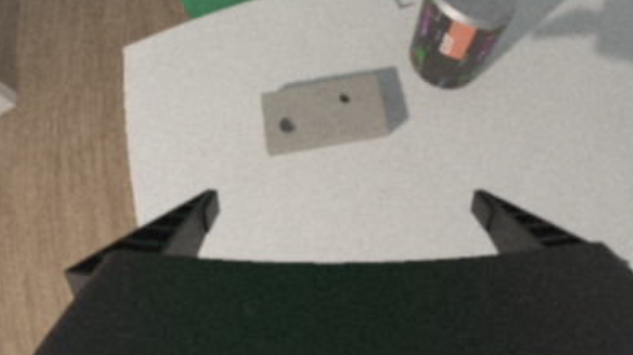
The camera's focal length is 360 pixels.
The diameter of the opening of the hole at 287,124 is 0.6 inches.
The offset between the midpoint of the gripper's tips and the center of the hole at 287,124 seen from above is 4.2 inches.
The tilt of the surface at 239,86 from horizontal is 0°.
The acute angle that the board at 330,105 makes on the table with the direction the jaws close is 9°.
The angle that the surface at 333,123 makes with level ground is 0°.
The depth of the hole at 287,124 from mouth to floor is 0.3 inches.
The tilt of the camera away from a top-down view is 14°.
